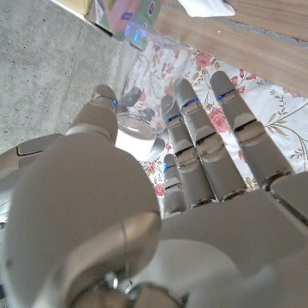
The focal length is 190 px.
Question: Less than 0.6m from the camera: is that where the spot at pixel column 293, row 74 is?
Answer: yes

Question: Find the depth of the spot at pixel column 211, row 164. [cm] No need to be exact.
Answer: 11cm

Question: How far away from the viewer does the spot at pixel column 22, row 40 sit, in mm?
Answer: 652mm

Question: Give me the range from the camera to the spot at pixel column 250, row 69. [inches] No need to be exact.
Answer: 18in

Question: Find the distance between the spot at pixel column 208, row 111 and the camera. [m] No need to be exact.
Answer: 0.59m

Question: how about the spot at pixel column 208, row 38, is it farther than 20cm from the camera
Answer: yes

